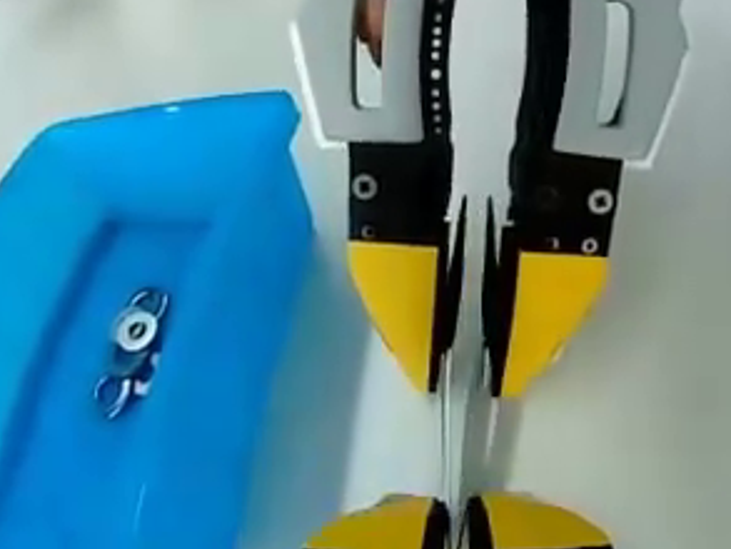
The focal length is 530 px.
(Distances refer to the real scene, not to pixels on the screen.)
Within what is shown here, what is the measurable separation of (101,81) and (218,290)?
0.28 m

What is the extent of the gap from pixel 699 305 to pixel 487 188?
8.6 cm

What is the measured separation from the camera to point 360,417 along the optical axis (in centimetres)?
14.3

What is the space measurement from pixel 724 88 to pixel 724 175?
0.07 m

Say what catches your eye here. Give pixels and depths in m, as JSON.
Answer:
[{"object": "tweezers", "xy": [455, 445], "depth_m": 0.132}]

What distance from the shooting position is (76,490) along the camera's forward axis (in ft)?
0.46

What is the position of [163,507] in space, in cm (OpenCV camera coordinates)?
(-4.3, 4.7, 9.5)

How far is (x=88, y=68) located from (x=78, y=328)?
0.26 m

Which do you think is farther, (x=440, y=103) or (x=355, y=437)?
(x=355, y=437)

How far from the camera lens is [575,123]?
9.6 cm

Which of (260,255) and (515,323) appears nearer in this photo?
(515,323)

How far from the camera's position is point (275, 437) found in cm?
14.4

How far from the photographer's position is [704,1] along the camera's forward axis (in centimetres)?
25.7

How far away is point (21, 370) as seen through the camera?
0.553ft

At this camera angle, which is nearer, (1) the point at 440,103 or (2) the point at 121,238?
(1) the point at 440,103

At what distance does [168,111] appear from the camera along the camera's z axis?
0.17 meters

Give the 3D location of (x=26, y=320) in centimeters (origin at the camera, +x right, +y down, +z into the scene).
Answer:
(-13.3, 1.8, 17.4)

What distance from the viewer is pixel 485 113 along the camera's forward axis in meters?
0.21
